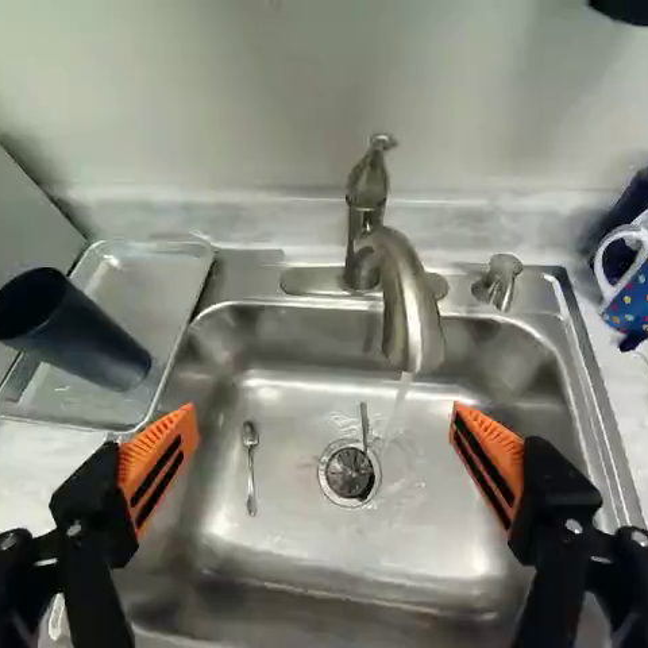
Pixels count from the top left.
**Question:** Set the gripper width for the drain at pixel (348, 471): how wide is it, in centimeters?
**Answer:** 10.5 centimeters.

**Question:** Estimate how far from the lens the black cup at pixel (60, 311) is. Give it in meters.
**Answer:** 0.311 meters.

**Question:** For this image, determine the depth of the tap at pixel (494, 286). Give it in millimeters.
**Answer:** 465 millimeters.

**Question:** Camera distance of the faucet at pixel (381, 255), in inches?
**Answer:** 11.2 inches.

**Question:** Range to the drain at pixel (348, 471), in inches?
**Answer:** 22.7 inches.

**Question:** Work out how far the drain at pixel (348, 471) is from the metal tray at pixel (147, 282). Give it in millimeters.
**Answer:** 479 millimeters.

